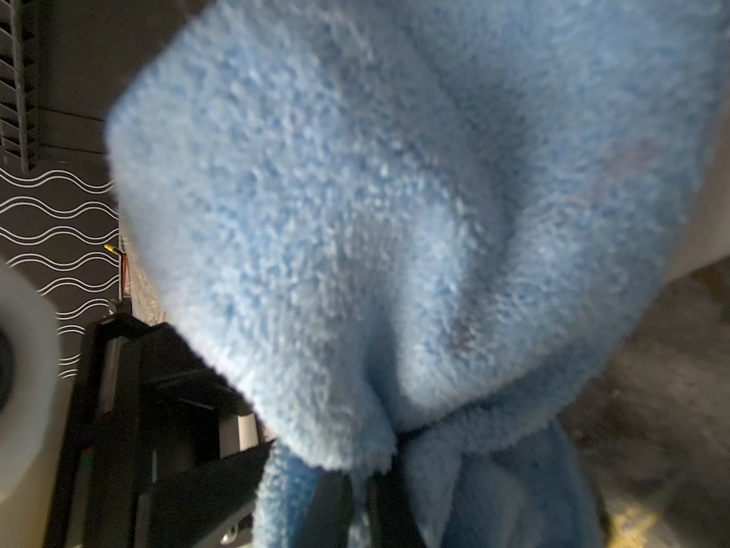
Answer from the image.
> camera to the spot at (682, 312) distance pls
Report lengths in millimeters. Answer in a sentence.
The distance from the camera to the spot at (682, 312) is 71 millimeters.
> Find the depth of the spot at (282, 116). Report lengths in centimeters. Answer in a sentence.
The z-distance from the camera to the spot at (282, 116) is 5.1 centimeters.
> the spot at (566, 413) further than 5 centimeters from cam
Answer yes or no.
Yes
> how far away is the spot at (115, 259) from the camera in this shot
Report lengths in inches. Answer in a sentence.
In this image, the depth of the spot at (115, 259) is roughly 22.1 inches.
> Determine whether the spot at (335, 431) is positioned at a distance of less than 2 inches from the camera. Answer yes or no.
No
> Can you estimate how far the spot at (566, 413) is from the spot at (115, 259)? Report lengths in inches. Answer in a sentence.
The estimated distance from the spot at (566, 413) to the spot at (115, 259) is 27.7 inches.
